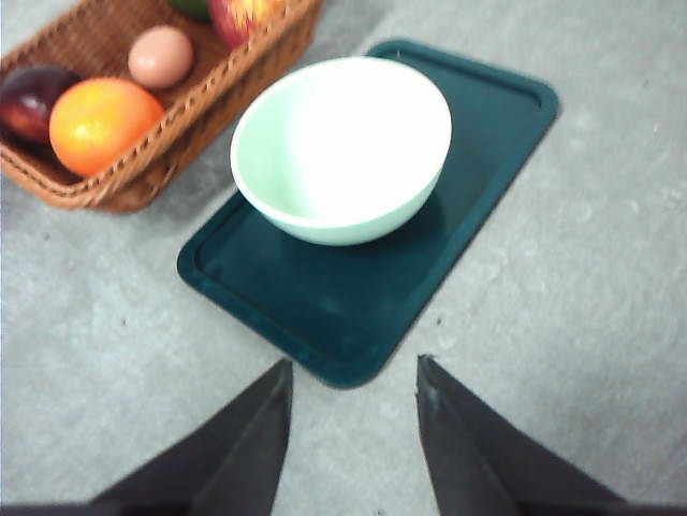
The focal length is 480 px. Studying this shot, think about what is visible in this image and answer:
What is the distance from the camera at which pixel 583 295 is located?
0.28 m

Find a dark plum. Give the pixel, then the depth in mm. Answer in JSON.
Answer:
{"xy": [32, 97], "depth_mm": 352}

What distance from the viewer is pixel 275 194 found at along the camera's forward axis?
12.34 inches

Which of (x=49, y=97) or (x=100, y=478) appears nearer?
(x=100, y=478)

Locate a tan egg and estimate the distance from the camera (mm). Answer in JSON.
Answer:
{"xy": [162, 57], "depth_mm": 394}

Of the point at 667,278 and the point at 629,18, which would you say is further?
the point at 629,18

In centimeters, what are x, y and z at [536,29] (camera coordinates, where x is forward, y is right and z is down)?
(40.7, 15.3, -18.9)

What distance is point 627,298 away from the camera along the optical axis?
0.28m

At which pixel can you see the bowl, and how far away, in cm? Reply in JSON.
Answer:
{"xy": [340, 144], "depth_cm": 34.7}

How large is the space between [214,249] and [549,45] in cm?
31.0

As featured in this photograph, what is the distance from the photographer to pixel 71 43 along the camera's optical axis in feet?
1.36

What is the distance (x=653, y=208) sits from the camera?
307 mm

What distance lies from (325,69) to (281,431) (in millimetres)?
279

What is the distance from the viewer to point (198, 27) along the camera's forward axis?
465mm

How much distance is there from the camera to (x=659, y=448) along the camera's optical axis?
9.42 inches

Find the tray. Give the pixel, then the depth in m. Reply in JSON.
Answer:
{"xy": [354, 313], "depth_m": 0.296}

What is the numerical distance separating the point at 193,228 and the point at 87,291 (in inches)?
3.28

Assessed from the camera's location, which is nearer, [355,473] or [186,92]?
[355,473]

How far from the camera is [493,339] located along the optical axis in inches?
10.99

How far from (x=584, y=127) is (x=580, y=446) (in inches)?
8.64

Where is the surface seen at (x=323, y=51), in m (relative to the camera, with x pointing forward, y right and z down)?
(0.438, -0.026, -0.184)
